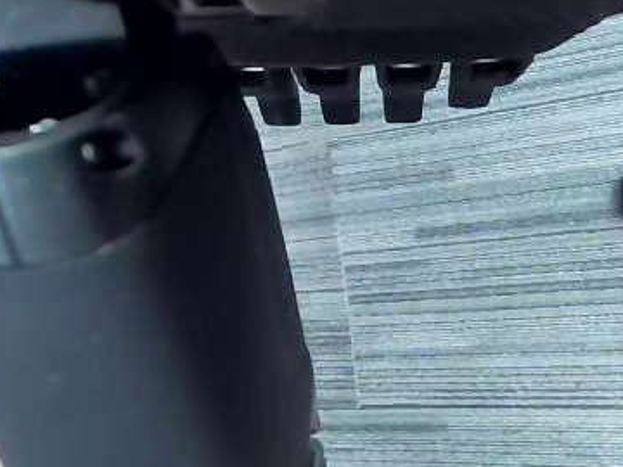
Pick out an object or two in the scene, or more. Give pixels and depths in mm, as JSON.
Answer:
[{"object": "grey carpet", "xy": [511, 284], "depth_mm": 543}]

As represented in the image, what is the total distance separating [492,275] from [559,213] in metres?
0.10

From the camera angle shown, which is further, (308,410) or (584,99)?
(584,99)

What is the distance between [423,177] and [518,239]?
0.12 metres

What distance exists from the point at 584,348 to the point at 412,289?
0.18 m

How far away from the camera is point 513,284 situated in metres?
0.54

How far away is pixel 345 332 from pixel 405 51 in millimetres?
565

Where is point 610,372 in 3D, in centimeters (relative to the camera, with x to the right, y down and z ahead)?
(29.7, 13.8, 51.5)

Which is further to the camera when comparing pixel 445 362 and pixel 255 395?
pixel 445 362

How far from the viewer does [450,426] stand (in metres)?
0.58

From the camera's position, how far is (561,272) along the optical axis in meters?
0.52

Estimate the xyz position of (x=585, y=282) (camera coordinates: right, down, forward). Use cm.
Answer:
(27.6, 4.9, 51.5)

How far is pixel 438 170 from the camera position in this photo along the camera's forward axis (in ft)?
1.84

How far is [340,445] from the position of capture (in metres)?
0.63

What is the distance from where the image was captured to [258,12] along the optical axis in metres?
0.06

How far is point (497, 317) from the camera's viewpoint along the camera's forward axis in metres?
0.55

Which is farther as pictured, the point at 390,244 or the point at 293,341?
the point at 390,244

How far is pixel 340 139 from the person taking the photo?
60.0cm
